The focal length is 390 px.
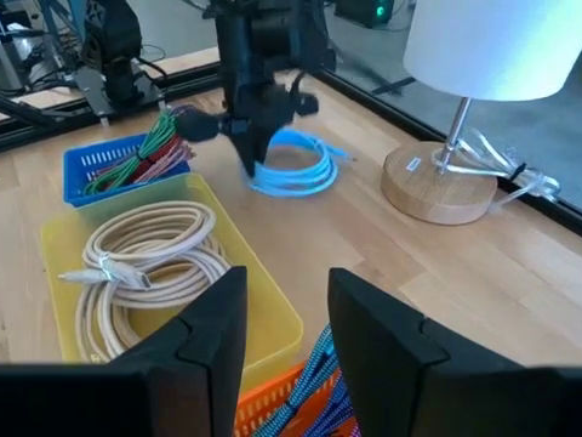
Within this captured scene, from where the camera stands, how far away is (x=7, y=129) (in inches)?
24.68

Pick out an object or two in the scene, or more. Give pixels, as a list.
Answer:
- cable (301, 175)

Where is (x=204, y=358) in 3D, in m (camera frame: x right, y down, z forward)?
(-0.013, 0.021, 0.059)

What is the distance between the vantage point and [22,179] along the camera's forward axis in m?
0.56

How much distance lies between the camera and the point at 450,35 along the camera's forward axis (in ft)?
1.25

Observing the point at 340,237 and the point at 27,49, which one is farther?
the point at 27,49

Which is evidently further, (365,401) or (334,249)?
(334,249)

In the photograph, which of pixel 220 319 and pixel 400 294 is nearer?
pixel 220 319

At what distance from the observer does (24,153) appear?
60.3cm

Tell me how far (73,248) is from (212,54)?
599mm

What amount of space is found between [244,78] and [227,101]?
3.8 centimetres

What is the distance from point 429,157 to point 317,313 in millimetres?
288

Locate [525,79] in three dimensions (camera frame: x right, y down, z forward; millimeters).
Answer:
(218, -130, 388)

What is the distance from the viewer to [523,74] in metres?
0.38

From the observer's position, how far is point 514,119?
2451mm

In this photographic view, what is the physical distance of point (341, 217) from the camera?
0.52m

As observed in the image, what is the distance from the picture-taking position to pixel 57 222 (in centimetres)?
48.4

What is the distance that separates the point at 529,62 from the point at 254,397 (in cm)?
37.6
